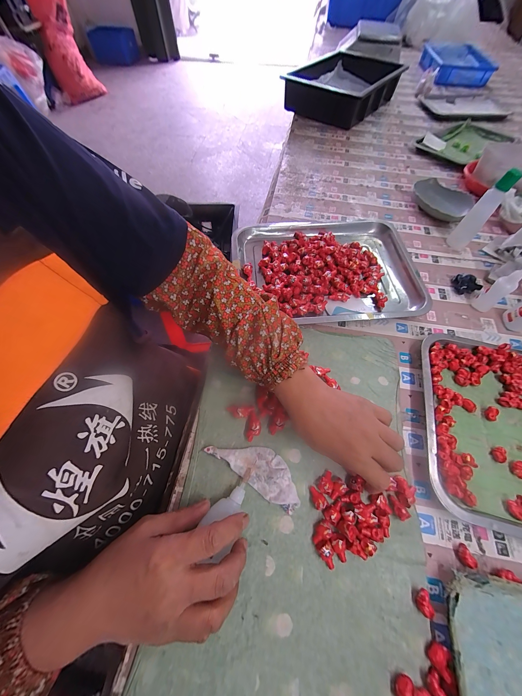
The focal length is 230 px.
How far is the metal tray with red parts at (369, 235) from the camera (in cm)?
46.5
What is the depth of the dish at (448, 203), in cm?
57.6
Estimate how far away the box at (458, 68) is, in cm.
102.7
